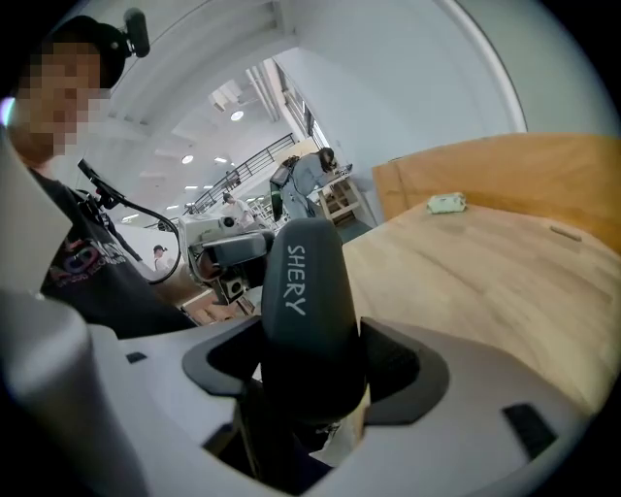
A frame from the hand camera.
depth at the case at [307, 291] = 9.3 centimeters.
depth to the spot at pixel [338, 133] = 162.3 centimeters.
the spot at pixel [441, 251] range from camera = 36.4 centimeters.
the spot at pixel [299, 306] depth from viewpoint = 8.9 centimeters.
